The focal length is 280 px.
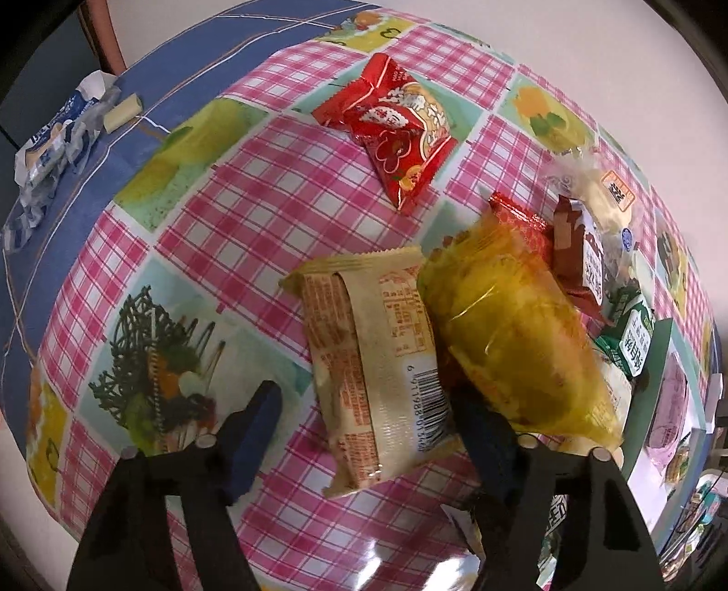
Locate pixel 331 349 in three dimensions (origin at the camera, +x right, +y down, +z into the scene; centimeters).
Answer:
(-1.1, 1.9, 9.7)

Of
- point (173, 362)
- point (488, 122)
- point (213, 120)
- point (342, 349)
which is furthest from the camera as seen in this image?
point (488, 122)

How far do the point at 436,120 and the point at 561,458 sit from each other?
0.486ft

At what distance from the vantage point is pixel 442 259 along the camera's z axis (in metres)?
0.101

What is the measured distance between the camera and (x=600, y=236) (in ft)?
0.459

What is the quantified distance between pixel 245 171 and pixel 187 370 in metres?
0.114

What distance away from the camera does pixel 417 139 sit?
11.7 cm

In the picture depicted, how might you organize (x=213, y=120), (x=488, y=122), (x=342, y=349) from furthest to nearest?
1. (x=488, y=122)
2. (x=213, y=120)
3. (x=342, y=349)

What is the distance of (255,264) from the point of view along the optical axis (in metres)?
0.131

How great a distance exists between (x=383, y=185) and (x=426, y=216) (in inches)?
1.19

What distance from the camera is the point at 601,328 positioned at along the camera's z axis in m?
0.150

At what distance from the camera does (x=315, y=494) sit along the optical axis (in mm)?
108

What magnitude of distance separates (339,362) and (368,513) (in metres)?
0.085

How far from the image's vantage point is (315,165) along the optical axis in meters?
0.150

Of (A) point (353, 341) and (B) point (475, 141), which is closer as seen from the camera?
(A) point (353, 341)

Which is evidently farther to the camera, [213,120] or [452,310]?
[213,120]

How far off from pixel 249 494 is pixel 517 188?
246 millimetres

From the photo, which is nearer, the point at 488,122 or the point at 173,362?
the point at 173,362

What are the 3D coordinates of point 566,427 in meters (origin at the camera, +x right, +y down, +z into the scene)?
(0.082, 0.052, 0.083)

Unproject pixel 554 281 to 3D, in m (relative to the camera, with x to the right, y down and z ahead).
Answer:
(0.075, -0.007, 0.093)

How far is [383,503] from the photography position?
0.362 ft

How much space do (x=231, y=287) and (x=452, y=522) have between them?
0.170 metres

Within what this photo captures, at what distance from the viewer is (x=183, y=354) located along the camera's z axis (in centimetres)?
11.6
